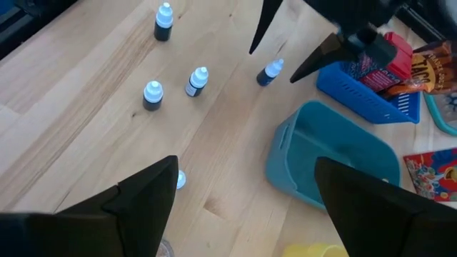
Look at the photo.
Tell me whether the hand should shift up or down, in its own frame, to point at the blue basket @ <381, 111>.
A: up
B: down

B

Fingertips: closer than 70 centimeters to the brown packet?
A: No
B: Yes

B

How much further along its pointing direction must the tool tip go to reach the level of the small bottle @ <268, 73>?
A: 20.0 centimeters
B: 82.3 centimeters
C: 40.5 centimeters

A

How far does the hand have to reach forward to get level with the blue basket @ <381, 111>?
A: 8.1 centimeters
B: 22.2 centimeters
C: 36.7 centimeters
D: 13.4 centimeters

B

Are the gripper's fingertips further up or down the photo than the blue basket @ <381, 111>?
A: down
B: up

A

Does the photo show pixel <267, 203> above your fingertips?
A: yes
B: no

B

